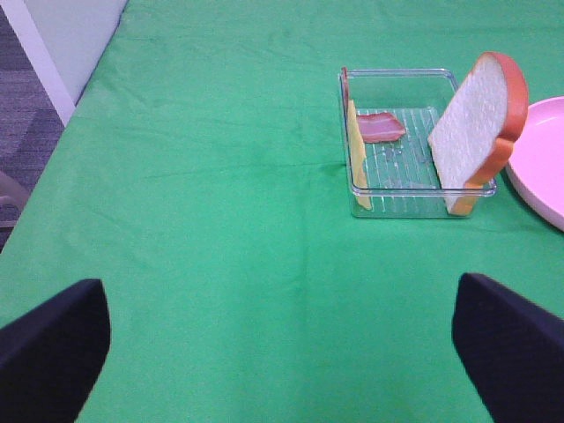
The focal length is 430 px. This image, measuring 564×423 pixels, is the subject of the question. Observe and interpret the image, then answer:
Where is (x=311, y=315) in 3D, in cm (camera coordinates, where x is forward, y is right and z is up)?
(37.6, 2.7, -10.6)

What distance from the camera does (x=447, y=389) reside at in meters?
0.336

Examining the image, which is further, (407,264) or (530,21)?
(530,21)

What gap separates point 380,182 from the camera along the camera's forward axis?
47.1 centimetres

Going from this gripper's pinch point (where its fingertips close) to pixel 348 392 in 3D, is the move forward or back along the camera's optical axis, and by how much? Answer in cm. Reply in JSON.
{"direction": "forward", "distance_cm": 21.5}

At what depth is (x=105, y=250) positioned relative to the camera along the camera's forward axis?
0.421m

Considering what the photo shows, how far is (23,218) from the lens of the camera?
447mm

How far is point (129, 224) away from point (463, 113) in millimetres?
348

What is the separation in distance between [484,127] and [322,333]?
0.753 feet

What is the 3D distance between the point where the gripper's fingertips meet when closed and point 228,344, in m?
0.262

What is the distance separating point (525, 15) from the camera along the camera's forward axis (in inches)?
27.00

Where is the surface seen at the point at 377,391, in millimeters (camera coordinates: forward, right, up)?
(336, 75, -153)

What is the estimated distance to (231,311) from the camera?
1.244ft

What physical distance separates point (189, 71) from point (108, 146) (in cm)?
16.5

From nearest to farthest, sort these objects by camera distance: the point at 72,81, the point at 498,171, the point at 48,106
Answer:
the point at 498,171 → the point at 72,81 → the point at 48,106

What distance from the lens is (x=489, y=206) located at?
17.62 inches

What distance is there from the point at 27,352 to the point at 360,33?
2.178ft

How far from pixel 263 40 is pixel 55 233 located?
40.2 cm

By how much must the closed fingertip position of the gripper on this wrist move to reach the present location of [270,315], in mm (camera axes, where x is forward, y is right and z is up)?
(256, -8, -75)

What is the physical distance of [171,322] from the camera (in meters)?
0.374

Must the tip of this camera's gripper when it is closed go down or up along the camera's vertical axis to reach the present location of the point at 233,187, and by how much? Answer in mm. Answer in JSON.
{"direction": "up", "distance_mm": 37}

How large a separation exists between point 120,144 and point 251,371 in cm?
30.9

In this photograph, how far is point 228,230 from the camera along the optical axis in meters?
0.434

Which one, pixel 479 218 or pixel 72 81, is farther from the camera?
pixel 72 81

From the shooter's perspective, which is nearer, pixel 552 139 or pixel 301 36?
pixel 552 139

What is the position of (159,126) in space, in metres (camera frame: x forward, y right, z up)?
(0.535, -0.148, 0.081)

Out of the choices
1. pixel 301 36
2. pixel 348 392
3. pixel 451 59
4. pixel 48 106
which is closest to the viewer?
pixel 348 392
